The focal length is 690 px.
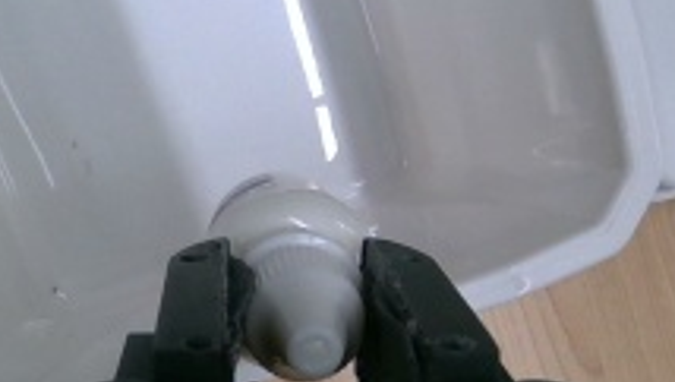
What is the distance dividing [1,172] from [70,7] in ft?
0.213

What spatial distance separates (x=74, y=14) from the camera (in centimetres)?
24.5

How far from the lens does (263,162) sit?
26.1cm

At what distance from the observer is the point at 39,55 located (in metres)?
0.243

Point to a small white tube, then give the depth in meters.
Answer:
(298, 298), 0.095 meters

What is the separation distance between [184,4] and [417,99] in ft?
0.305

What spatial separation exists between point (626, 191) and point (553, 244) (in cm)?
1.8

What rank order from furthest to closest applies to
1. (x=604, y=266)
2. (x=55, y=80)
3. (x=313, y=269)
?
(x=604, y=266)
(x=55, y=80)
(x=313, y=269)

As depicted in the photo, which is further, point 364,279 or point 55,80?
point 55,80

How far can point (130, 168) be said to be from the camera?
25.1cm

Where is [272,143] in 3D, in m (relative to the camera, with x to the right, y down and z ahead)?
(-0.025, -0.017, 0.261)

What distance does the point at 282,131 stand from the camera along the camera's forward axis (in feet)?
0.857

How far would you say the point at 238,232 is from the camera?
117 mm

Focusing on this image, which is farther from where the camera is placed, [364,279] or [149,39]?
[149,39]

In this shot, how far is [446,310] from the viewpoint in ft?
0.286

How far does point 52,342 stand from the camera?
0.756ft

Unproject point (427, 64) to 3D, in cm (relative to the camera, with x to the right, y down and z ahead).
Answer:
(3.2, -4.6, 26.6)
